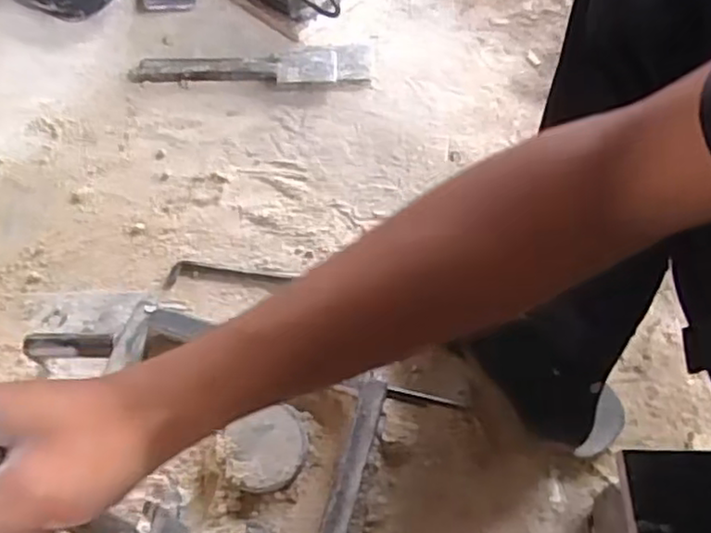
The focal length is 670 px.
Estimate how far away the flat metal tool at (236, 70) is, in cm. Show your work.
Edge pixels: (130, 73), (372, 64)
Actual span across the view ~ 33.0 cm
Span in pixels = sqrt((372 - 130)**2 + (73 - 64)**2) = 242 px
Distance from the camera = focal length * actual span / span in pixels = 670 * 33.0 / 242 = 91.4 cm
